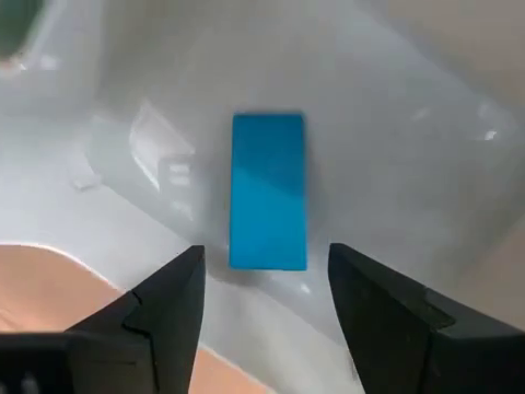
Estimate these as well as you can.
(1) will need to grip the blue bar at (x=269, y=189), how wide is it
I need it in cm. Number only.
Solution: 2.9
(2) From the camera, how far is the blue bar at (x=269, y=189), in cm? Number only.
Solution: 13.7
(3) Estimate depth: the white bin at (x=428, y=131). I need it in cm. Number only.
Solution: 14.6
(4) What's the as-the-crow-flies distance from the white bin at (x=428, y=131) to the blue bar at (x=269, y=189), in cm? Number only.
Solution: 7.1
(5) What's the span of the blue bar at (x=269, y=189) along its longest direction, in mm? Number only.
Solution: 62
